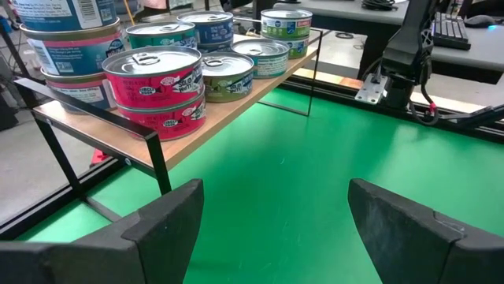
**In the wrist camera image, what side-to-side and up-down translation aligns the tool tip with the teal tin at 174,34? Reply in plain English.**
Shift it 10.4 cm to the left and 7.5 cm up.

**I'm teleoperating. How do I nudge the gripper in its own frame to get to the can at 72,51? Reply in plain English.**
Measured from the fingertips in the gripper frame, the can at 72,51 lies 17.8 cm to the left, 5.6 cm up and 15.1 cm forward.

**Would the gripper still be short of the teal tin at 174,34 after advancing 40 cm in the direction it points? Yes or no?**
no

